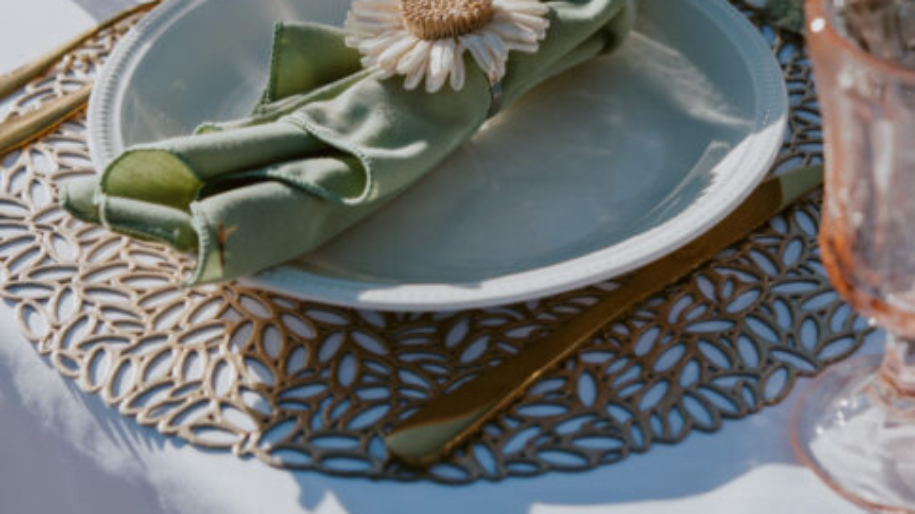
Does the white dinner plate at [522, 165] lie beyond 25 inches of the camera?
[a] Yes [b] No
a
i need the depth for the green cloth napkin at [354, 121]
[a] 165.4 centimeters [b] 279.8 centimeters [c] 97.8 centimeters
c
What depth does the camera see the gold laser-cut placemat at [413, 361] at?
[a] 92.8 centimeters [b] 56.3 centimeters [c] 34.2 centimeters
a
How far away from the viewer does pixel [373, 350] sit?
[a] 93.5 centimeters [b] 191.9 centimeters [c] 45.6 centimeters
a
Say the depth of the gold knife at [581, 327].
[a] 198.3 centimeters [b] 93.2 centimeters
b
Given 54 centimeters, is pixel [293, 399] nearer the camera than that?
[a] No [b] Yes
a
